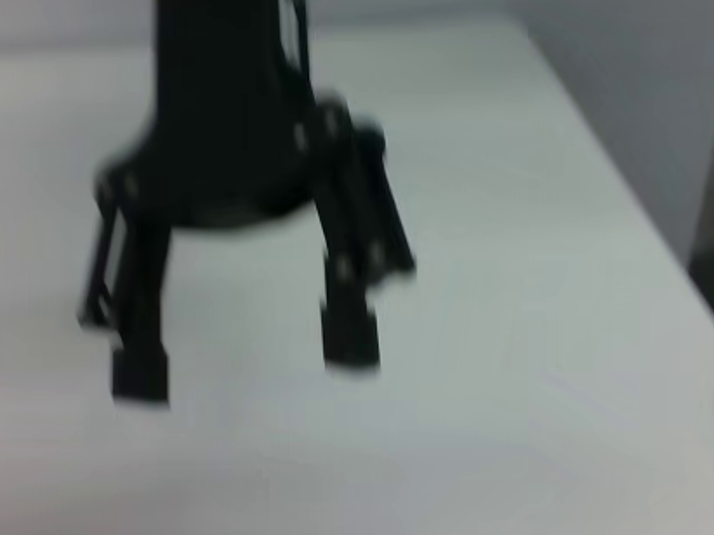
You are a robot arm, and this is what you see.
lens-to-pixel 143,318 distance (inches)	12
pixel 595,450 depth from viewpoint (inches)	17
pixel 315,495 distance from lens (inches)	16
